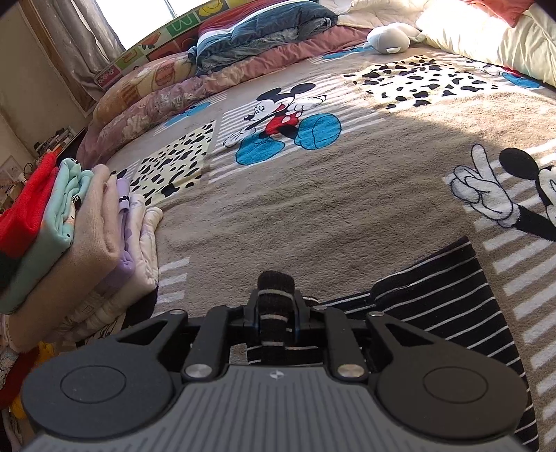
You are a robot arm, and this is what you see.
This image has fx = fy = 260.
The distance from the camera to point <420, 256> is 19.4 cm.
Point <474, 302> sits 13.3 cm from the camera.
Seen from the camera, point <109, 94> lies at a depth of 90.9 cm.
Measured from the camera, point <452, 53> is 44.7 cm away.
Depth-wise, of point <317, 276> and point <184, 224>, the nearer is point <317, 276>.
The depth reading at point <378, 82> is 43.5 cm.
